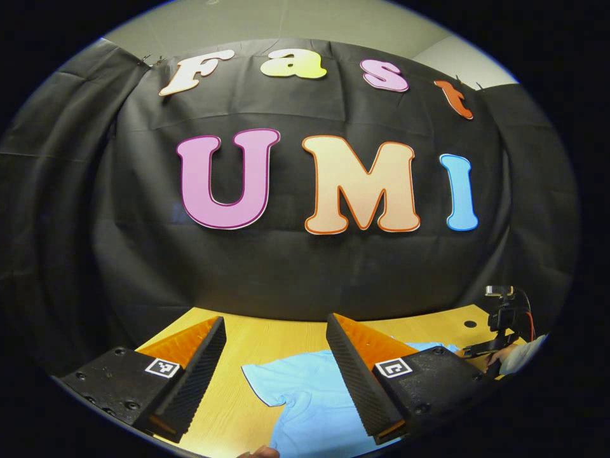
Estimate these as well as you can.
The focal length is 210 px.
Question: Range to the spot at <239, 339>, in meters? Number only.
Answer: 0.431

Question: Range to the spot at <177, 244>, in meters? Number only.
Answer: 0.507

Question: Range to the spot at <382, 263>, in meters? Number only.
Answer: 0.529

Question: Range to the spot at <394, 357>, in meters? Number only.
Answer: 0.080

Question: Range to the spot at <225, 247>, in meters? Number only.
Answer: 0.512

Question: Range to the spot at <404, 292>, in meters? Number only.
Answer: 0.542

